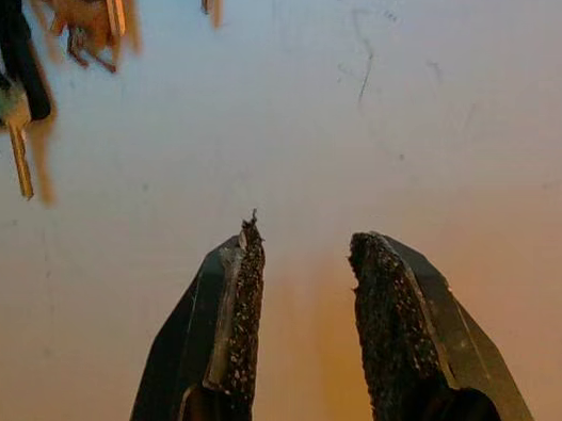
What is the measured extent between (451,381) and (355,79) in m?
0.14

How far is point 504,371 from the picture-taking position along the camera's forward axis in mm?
70

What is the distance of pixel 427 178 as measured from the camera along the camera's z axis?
192mm

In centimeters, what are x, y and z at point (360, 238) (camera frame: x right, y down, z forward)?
(2.0, 0.7, 10.9)

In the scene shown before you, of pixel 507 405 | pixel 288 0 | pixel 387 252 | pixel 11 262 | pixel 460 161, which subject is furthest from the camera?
pixel 11 262

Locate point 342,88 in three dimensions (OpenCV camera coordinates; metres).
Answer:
(0.026, -0.051, 0.179)

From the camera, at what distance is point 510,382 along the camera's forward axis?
69 millimetres

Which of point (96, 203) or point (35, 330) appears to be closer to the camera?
point (96, 203)

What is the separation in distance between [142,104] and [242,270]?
0.404 ft

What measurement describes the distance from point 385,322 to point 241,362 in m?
0.03

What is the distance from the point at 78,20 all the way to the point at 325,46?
0.10 m

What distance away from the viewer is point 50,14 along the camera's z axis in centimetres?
16.8

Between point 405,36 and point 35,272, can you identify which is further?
point 35,272

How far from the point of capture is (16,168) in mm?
200

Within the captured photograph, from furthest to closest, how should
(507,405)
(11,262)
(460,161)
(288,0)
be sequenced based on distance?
(11,262) > (460,161) > (288,0) > (507,405)

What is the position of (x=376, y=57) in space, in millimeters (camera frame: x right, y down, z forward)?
(39, -63, 173)

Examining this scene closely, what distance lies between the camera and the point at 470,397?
68 millimetres

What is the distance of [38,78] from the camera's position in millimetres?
176

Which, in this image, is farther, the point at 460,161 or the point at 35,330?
the point at 35,330

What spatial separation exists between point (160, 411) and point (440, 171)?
161 millimetres

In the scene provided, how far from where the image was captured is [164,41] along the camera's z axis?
0.17 m

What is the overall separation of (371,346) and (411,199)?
11.3 centimetres

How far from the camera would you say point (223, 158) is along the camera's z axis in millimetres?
192
